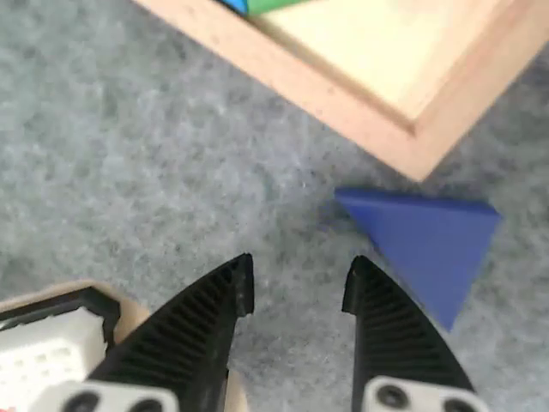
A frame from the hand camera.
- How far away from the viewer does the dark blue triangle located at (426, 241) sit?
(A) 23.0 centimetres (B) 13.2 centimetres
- B
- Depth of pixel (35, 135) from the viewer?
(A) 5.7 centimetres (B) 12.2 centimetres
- B
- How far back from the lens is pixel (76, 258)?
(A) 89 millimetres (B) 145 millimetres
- B
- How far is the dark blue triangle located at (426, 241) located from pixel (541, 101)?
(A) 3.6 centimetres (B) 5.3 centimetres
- B
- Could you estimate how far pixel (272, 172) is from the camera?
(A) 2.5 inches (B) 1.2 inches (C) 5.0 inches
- C
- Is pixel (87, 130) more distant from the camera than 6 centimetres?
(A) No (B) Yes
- B
